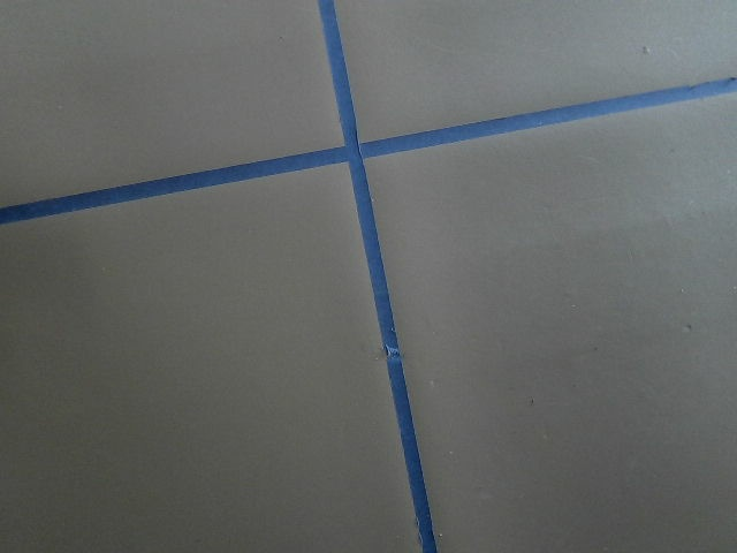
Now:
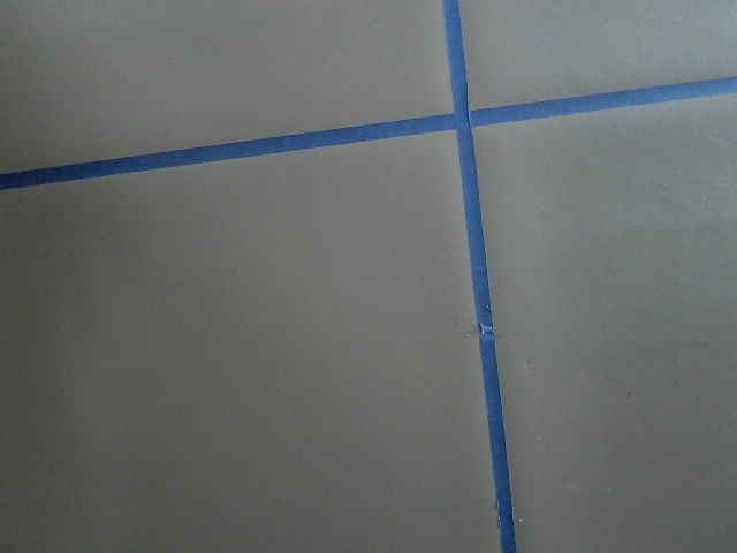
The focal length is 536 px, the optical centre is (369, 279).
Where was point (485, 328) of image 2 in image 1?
[391, 350]
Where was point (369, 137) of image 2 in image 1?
[264, 173]
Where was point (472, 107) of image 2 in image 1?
[362, 140]
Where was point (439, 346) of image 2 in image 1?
[348, 371]
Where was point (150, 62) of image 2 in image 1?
[35, 109]
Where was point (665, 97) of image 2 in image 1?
[539, 122]
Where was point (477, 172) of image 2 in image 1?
[371, 201]
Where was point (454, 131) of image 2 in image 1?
[346, 164]
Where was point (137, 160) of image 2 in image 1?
[27, 208]
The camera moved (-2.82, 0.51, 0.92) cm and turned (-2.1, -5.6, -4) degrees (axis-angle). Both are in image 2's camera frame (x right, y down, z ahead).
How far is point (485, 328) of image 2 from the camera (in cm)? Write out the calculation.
Match in image 1: (391, 350)
Lens distortion: small
Without the rotation = (391, 350) rotated by (2.1, 5.6, 4) degrees = (439, 334)
Disparity in x = 439 - 485 = -46 px
Pixels from centre = 439 - 369 = 70 px
Depth = (focal length * move right - pixels from centre * move ahead) / disparity = (536 * (-2.82) - 70 * 0.92) / (-46) = (-1511.52 - 64.4) / (-46) = -1575.92 / (-46) = 34.3 cm
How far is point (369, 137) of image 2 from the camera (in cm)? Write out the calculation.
Match in image 1: (264, 173)
Lens distortion: small
Without the rotation = (264, 173) rotated by (2.1, 5.6, 4) degrees = (325, 149)
Disparity in x = 325 - 369 = -44 px
Pixels from centre = 325 - 369 = -44 px
Depth = (focal length * move right - pixels from centre * move ahead) / disparity = (536 * (-2.82) - (-44) * 0.92) / (-44) = (-1511.52 - (-40.48)) / (-44) = -1471.04 / (-44) = 33.4 cm
